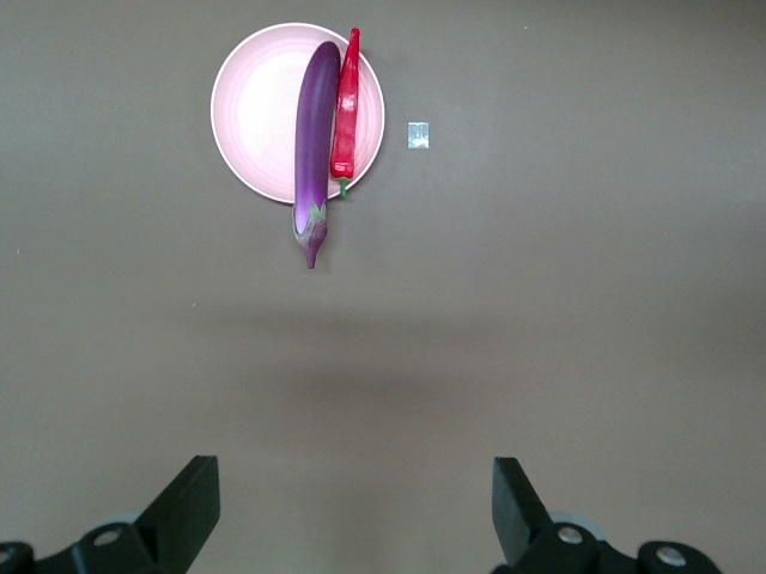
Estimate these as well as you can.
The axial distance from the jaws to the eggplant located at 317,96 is 35.2 centimeters.
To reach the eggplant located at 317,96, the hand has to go left.
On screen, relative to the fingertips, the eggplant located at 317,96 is higher.
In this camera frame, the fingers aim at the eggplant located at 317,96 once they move up.
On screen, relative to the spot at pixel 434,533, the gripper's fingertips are higher.
